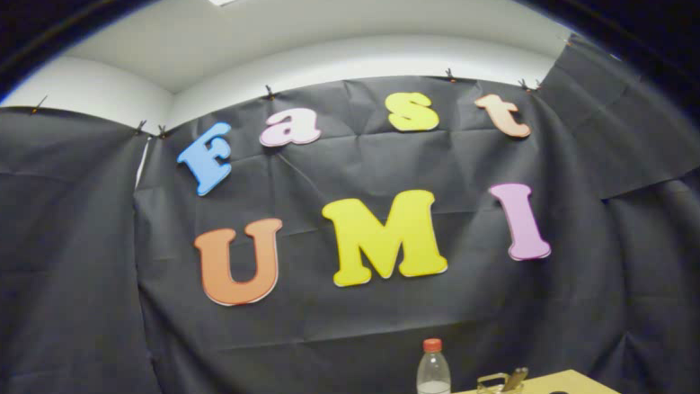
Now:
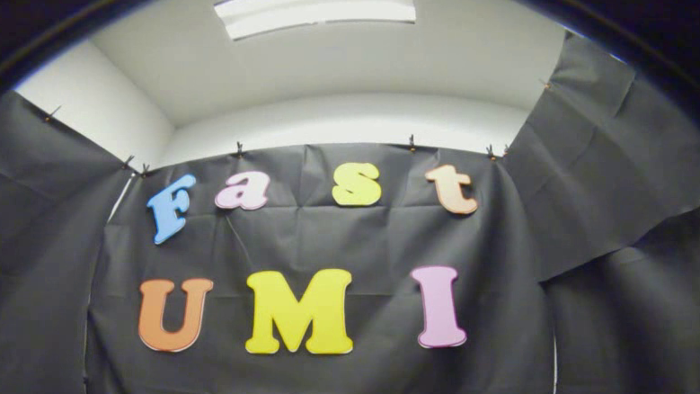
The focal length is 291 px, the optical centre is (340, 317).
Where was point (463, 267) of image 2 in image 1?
[533, 184]
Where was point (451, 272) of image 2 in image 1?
[525, 188]
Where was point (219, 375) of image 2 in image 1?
[309, 317]
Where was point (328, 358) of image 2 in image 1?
[424, 280]
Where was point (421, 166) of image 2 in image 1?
[467, 95]
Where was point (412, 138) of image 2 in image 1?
[449, 71]
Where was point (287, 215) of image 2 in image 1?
[348, 144]
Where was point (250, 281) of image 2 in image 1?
[325, 211]
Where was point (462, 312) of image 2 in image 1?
[542, 226]
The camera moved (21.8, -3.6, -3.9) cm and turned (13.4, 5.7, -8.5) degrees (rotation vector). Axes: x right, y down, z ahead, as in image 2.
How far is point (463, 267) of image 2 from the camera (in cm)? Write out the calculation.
Match in image 1: (533, 184)
Lens distortion: too large to triangulate
Estimated depth ≈ 93.1 cm
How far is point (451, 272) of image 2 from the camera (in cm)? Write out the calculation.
Match in image 1: (525, 188)
Lens distortion: too large to triangulate
Estimated depth ≈ 93.9 cm
